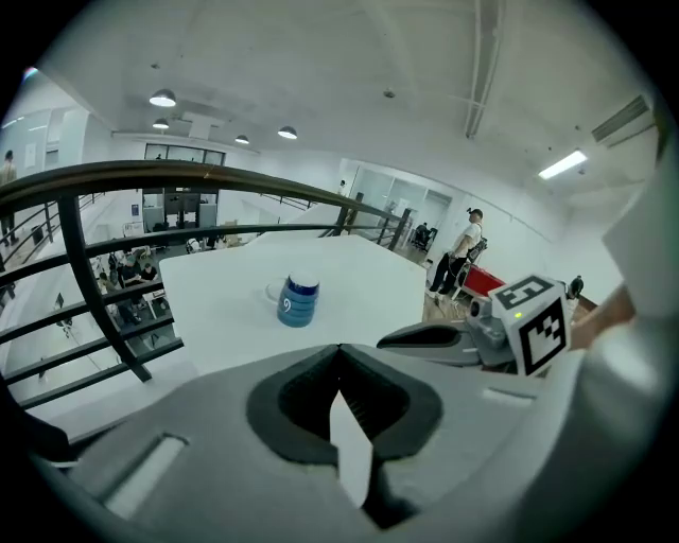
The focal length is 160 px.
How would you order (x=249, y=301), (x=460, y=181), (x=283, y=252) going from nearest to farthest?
(x=249, y=301), (x=283, y=252), (x=460, y=181)

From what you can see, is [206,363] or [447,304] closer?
[206,363]

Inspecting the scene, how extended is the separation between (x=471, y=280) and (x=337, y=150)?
4627 mm

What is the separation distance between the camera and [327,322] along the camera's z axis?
1.126ft

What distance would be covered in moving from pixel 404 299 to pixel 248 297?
0.499m

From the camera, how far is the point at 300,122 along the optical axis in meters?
3.740

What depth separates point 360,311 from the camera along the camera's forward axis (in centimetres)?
41.7

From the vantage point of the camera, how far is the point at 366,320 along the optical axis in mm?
390

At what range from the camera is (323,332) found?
0.314 meters

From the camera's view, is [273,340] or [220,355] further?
[273,340]

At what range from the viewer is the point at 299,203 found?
498.1cm

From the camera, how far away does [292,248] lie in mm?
631

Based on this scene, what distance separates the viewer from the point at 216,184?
0.426 metres

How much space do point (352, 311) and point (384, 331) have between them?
0.312 feet

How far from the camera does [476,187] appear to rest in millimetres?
2817

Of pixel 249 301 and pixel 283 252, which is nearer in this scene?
pixel 249 301

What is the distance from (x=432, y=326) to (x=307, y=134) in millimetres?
5681

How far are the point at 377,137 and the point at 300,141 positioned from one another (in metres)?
2.366

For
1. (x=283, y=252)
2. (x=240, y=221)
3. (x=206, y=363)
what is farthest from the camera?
(x=240, y=221)

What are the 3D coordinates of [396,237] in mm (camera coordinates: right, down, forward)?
(1463, -831, 3967)

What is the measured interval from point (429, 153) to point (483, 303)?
14.664 feet

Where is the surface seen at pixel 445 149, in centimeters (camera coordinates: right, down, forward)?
(246.3, -281.4, 282.2)

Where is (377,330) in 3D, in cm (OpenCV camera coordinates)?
(9.1, 14.9, 37.0)
